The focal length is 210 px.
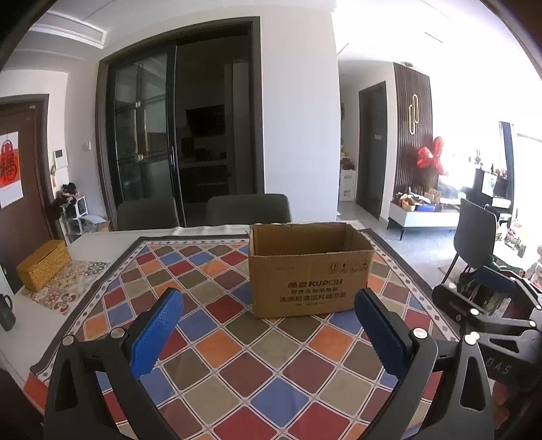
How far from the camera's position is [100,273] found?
0.519 metres

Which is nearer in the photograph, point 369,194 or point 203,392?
point 203,392

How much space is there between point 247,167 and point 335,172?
708mm

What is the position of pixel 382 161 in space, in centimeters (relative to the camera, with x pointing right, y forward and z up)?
(173.4, 270.5, 104.0)

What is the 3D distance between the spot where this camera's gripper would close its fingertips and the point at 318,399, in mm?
256

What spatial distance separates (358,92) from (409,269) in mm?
3551

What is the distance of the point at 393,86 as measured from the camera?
184.0cm

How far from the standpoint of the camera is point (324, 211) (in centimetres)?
167.6

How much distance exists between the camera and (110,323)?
34.7 centimetres

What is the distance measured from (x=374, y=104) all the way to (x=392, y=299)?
11.001 feet

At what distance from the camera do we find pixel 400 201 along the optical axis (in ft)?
7.072

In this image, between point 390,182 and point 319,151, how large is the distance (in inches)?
61.85

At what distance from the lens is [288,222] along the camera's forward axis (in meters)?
0.903

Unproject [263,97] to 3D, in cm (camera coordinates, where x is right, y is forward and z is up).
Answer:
(-3.4, 129.0, 95.8)

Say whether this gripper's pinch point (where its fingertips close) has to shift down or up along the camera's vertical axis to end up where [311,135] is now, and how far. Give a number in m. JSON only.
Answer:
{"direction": "up", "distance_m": 0.739}

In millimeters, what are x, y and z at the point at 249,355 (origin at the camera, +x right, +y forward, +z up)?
(-33, 319, -221)

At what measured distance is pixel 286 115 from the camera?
135.5cm

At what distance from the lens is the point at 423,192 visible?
2219 millimetres

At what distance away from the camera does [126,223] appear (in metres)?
0.909

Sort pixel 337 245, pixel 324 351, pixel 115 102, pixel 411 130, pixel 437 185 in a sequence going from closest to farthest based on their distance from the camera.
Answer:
1. pixel 324 351
2. pixel 337 245
3. pixel 115 102
4. pixel 411 130
5. pixel 437 185

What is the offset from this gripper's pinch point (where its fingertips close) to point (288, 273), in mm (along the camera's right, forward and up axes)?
(35, 221, -40)

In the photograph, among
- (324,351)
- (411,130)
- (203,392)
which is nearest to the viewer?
(203,392)

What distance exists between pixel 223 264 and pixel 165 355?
32.9cm

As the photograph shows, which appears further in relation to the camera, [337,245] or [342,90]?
[342,90]

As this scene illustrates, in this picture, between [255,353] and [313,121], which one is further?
[313,121]

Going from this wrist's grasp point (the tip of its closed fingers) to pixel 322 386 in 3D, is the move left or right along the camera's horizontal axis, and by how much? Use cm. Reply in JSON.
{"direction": "right", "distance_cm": 8.5}

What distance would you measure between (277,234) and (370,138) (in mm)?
3492
